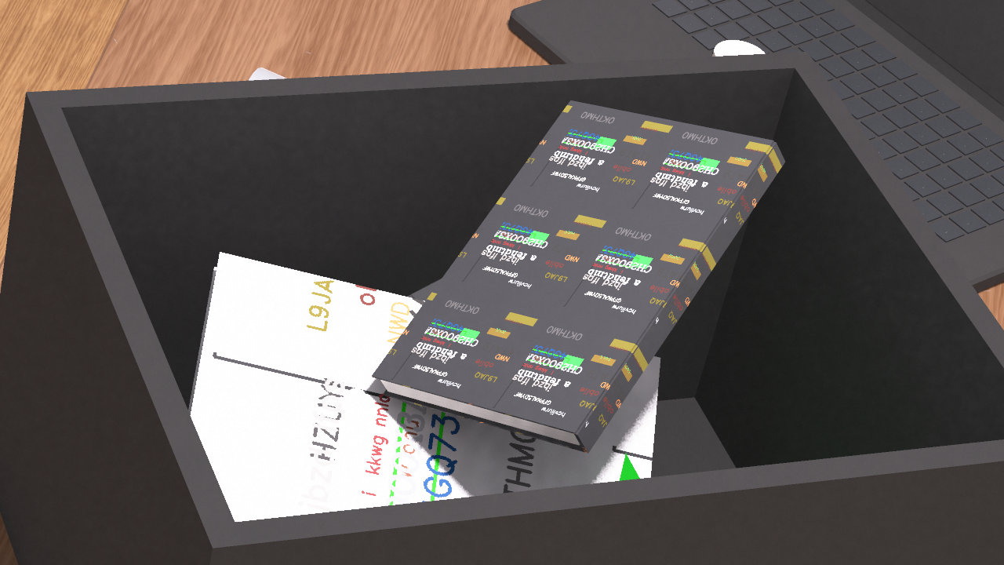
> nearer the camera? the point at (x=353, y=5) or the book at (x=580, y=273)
The book at (x=580, y=273).
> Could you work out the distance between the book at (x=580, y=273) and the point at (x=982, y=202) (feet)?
1.7 feet.
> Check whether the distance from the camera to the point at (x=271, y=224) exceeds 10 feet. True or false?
False.
